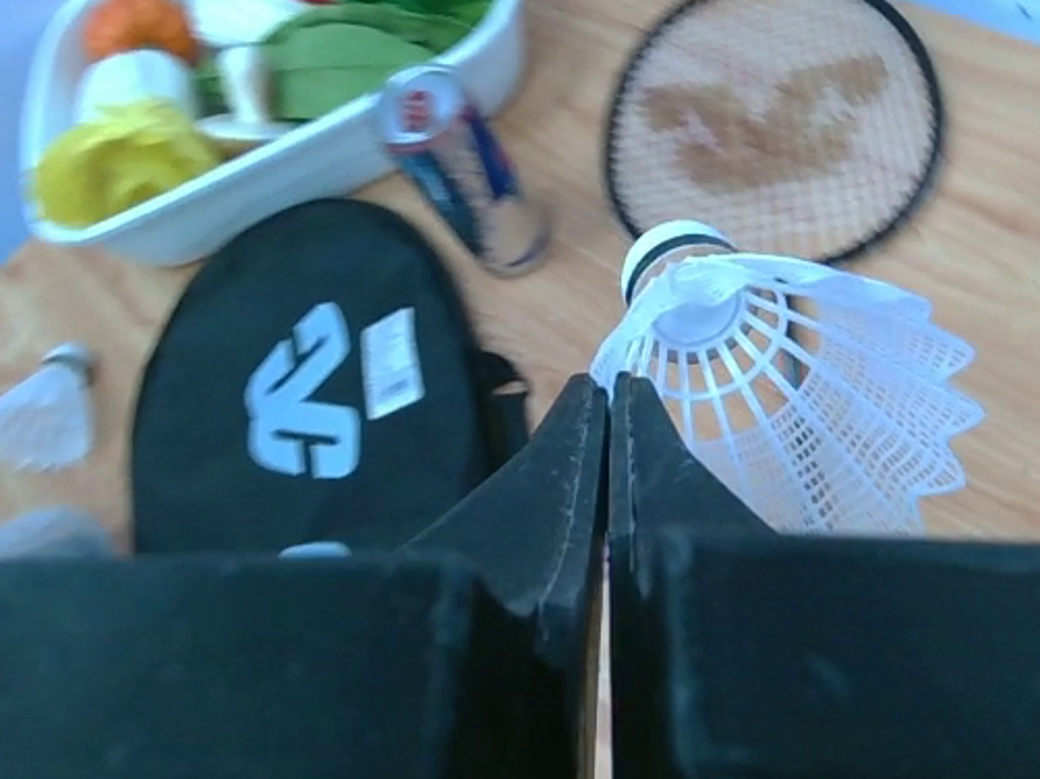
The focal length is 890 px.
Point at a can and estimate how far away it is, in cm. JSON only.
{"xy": [438, 135], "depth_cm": 42.8}
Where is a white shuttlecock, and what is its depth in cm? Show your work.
Location: (34, 425)
Edge pixels: (3, 461), (88, 385)
Size in the image = sqrt((88 - 3)^2 + (461 - 385)^2) = 114 px
Real size: about 7.6 cm
Distance from the camera = focal length * real size / size in the image = 890 * 7.6 / 114 = 59.3 cm
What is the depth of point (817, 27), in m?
0.56
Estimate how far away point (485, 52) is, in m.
0.54
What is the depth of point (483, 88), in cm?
56.8
